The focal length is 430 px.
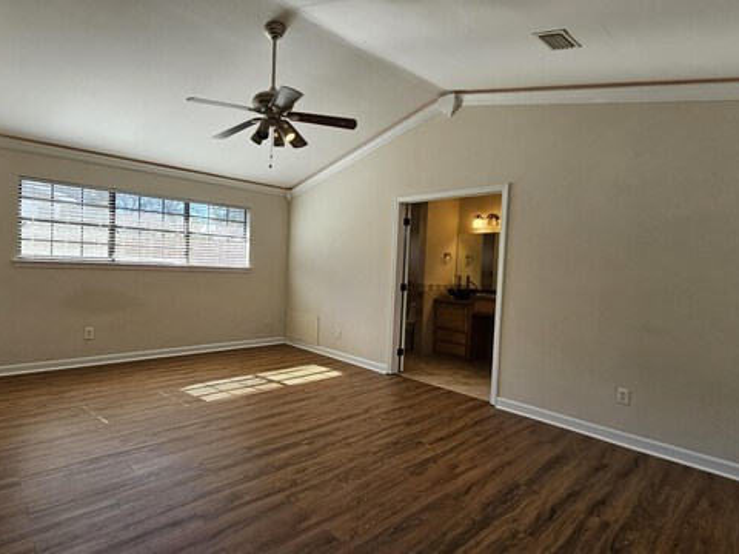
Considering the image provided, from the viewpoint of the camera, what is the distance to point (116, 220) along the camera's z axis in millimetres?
4950

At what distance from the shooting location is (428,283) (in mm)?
6470

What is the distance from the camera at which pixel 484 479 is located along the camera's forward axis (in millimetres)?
2828

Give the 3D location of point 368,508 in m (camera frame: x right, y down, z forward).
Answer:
(-0.01, 1.28, 2.38)

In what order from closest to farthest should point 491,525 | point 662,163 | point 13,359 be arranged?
point 491,525 < point 662,163 < point 13,359

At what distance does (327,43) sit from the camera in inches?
134

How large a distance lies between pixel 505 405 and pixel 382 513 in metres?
2.25

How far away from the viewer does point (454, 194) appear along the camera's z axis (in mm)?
4620

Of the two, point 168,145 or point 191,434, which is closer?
point 191,434

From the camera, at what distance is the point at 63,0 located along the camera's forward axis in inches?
101

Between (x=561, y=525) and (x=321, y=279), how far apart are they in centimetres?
437

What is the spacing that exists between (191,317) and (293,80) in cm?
346

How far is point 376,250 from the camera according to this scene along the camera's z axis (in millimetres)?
5407

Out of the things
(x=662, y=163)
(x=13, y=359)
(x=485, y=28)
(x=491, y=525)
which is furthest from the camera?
(x=13, y=359)

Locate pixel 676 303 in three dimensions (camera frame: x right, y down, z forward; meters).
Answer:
(2.26, 0.20, 3.41)

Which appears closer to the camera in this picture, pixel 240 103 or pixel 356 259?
pixel 240 103

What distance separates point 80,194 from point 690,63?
225 inches

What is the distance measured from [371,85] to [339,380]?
3127mm

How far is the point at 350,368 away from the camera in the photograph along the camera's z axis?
213 inches

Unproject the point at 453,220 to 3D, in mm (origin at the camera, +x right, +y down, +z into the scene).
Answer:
(1271, -876, 6801)

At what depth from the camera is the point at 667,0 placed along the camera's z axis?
7.64 ft

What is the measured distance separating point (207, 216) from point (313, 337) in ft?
7.65
